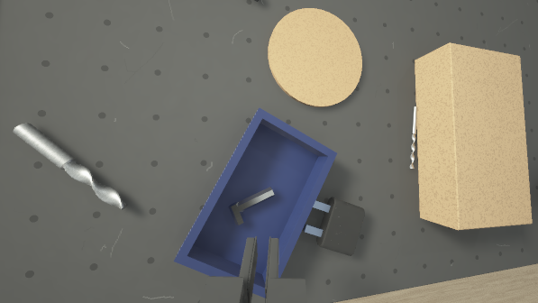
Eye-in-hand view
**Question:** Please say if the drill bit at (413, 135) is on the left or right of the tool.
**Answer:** right

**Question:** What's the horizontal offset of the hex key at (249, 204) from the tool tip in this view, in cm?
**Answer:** left: 1.7 centimeters

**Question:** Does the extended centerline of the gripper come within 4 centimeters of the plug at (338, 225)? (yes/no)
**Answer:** no

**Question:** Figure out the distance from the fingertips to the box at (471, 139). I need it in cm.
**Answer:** 21.3 centimeters

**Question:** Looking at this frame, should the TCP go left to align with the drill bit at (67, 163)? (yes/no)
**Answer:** yes

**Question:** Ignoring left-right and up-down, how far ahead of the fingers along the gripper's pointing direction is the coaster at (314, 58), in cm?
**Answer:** 13.3 centimeters

